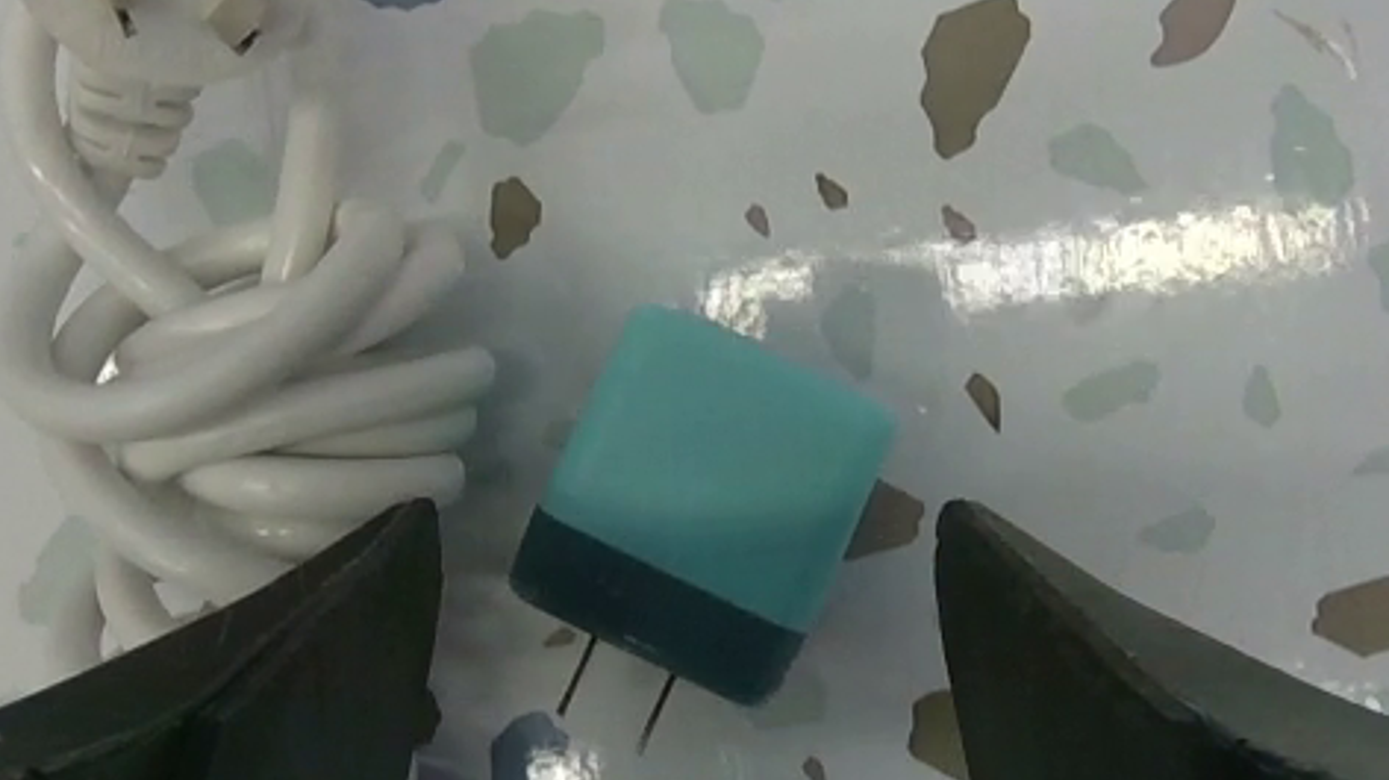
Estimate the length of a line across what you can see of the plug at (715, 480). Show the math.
True size ~ 4.5 cm
Endpoints: (634, 654), (776, 353)
Size in pixels = sqrt((776 - 634)**2 + (654 - 353)**2) = 333 px
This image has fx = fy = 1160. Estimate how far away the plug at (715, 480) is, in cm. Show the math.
Distance from the camera = focal length * true size / size in pixels = 1160 * 4.5 / 333 = 15.7 cm
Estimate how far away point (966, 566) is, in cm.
13.0
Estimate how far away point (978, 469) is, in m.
0.176
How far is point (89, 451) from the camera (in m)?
0.141
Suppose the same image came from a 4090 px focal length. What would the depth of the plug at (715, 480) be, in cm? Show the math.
Distance from the camera = focal length * true size / size in pixels = 4090 * 4.5 / 333 = 55.3 cm
